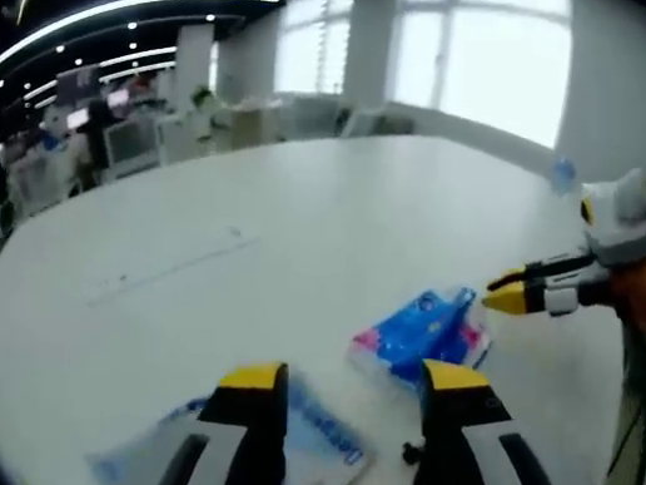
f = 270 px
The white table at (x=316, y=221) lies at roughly 0.456 metres from the camera.
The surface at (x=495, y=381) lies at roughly 0.196 metres from the camera.
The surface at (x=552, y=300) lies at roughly 0.159 metres from the camera.
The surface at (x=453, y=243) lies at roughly 0.416 metres from the camera.
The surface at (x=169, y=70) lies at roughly 3.852 metres from the camera.
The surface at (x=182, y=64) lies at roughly 3.794 metres from the camera.
